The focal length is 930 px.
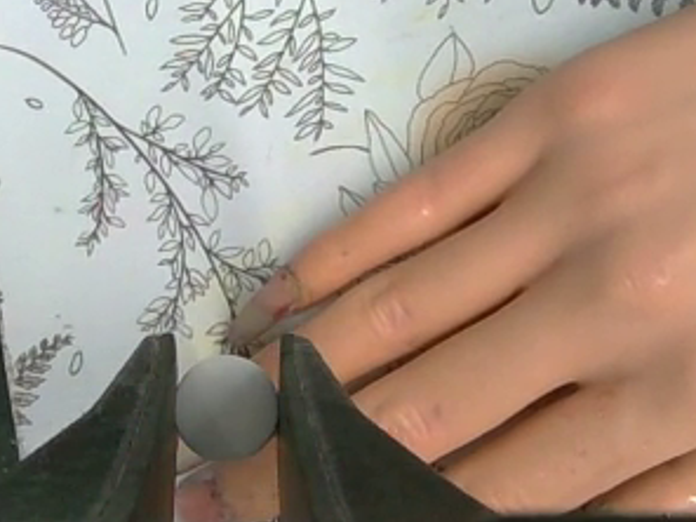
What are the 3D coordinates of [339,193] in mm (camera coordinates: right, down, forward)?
(-2, -14, 195)

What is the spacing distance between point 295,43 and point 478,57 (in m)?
0.039

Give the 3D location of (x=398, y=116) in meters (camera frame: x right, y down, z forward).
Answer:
(0.010, -0.031, 0.197)

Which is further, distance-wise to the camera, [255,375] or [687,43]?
[687,43]

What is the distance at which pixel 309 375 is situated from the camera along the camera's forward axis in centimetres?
12.2

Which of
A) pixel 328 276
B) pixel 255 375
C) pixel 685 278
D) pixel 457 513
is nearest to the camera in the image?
pixel 457 513

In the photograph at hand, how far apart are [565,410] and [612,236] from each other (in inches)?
1.25

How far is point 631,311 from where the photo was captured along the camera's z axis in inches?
6.37

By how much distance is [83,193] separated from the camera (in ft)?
0.639

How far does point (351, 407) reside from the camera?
111mm

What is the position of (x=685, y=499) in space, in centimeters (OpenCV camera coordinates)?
(6.0, 4.3, 17.5)

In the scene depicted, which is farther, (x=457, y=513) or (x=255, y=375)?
(x=255, y=375)

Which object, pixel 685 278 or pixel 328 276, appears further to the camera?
pixel 328 276

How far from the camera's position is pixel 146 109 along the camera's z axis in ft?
0.646

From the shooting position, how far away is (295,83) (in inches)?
7.79

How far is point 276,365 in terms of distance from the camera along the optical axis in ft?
0.572

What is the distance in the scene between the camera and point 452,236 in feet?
0.583

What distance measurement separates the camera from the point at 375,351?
0.174m

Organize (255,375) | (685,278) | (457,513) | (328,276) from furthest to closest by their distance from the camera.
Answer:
(328,276) > (685,278) > (255,375) > (457,513)

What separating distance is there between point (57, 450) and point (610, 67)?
0.123 meters

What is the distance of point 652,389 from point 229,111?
0.099 meters

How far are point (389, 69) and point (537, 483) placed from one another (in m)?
0.089

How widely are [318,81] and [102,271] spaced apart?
62 millimetres
